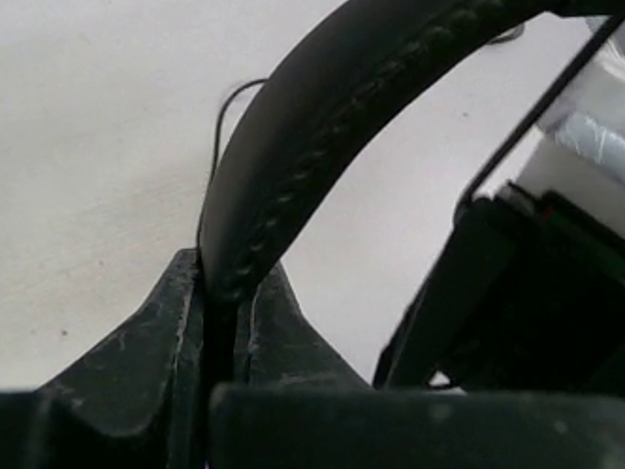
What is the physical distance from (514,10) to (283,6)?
53.5 centimetres

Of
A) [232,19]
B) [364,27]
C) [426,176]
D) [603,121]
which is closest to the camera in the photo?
[364,27]

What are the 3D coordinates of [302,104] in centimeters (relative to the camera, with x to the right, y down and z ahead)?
(-0.1, -1.8, 10.2)

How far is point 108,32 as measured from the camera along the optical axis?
53.8 centimetres

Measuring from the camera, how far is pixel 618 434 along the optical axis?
0.117 ft

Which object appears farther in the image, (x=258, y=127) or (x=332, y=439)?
(x=258, y=127)

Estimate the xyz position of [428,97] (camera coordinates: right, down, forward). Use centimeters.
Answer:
(10.1, -12.1, 64.9)

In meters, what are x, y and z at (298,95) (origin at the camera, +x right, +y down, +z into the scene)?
(-0.002, -0.020, 0.103)

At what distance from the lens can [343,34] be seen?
0.334 ft

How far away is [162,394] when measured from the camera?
7.9 cm

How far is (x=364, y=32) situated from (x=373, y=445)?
0.247 feet

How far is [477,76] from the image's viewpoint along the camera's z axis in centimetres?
67.7

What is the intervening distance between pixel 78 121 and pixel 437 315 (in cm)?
35.6

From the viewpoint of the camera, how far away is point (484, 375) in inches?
10.78

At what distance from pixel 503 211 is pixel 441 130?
0.42 metres

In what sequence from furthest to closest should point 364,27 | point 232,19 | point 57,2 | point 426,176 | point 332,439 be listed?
point 426,176 > point 232,19 > point 57,2 > point 364,27 > point 332,439

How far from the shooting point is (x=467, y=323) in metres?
0.25

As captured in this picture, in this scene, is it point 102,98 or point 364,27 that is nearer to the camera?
point 364,27

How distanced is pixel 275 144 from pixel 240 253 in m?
0.02

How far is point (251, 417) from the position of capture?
0.04 metres

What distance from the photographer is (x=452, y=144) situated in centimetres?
65.0

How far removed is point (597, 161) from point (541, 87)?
0.54 m
